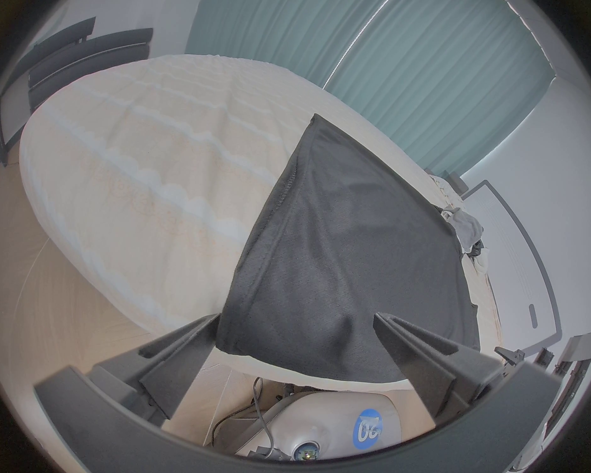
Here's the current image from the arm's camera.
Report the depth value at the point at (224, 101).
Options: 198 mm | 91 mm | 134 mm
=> 198 mm
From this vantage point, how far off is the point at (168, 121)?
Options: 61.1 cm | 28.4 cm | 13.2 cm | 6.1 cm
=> 13.2 cm
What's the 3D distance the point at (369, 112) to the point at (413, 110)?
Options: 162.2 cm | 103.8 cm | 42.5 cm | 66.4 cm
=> 42.5 cm
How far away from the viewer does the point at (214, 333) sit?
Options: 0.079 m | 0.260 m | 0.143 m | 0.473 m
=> 0.079 m
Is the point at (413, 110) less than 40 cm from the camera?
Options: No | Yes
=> No
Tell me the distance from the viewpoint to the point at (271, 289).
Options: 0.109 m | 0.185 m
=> 0.109 m
